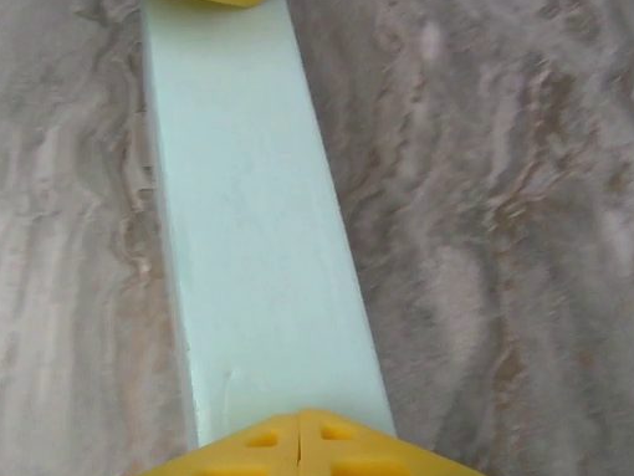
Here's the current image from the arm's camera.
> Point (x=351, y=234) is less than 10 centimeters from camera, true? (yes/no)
No.
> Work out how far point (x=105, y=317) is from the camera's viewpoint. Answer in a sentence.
I'd say 19.2 centimeters.
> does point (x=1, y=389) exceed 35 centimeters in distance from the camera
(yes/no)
No.
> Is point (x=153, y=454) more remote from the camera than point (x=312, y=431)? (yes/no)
Yes.
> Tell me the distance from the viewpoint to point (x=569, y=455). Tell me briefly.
21.5 centimeters, roughly.
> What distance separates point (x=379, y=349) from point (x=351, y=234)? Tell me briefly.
Estimated: 5.6 centimeters.
